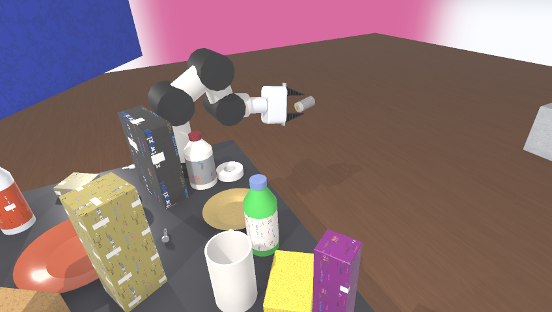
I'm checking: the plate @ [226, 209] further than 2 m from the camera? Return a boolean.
false
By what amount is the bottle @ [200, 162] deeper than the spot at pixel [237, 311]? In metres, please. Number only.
0.258
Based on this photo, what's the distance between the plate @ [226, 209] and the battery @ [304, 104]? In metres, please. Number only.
0.461
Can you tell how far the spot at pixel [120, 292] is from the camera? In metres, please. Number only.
0.484
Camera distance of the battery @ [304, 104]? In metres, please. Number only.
1.009
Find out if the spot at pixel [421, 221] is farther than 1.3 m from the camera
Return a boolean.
true
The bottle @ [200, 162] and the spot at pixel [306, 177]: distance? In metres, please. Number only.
1.306
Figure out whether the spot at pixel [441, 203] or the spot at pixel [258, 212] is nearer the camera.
spot at pixel [258, 212]
